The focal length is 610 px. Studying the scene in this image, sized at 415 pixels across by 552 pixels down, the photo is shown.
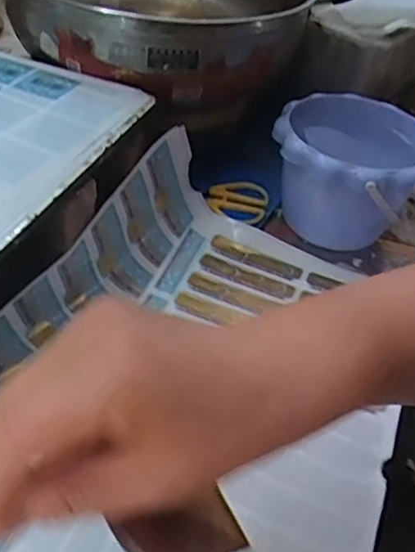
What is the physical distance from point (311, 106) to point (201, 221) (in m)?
0.175

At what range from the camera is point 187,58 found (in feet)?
1.732

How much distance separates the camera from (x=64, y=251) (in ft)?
1.523

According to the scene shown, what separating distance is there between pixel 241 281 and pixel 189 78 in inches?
7.54

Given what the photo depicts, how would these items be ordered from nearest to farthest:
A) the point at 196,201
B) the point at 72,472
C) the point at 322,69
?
the point at 72,472 → the point at 196,201 → the point at 322,69

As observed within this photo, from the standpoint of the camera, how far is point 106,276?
52.8cm

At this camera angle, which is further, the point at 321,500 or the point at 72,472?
the point at 321,500

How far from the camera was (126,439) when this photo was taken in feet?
0.660

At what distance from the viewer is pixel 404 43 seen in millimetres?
717

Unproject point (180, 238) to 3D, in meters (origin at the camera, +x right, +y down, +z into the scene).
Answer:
(-0.026, -0.037, 0.595)

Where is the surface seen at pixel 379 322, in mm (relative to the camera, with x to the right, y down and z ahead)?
(77, 21, 278)

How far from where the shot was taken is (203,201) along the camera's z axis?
61.6cm

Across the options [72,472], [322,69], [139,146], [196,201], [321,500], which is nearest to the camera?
[72,472]

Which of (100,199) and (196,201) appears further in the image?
(196,201)

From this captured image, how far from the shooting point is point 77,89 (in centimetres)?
53.0

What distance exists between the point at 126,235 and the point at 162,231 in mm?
52

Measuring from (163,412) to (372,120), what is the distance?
508 mm

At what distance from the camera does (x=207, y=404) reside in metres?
0.209

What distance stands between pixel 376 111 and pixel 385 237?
131 mm

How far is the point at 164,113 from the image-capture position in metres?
0.579

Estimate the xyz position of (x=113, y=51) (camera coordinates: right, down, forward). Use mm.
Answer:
(-82, -196, 527)

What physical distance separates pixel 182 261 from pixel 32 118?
0.187 meters
